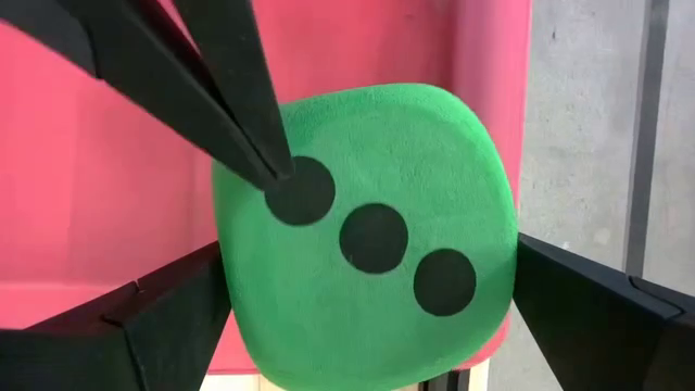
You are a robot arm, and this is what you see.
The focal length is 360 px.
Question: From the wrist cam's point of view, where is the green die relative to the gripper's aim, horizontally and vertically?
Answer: 5 millimetres to the left and 14 millimetres up to line up with the green die.

